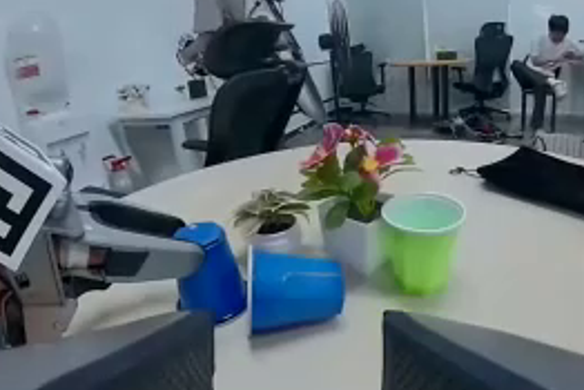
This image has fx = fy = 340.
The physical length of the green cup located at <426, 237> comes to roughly 3.5 inches.
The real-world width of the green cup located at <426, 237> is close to 2.3 inches.
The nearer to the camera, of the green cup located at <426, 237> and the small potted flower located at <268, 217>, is the green cup.
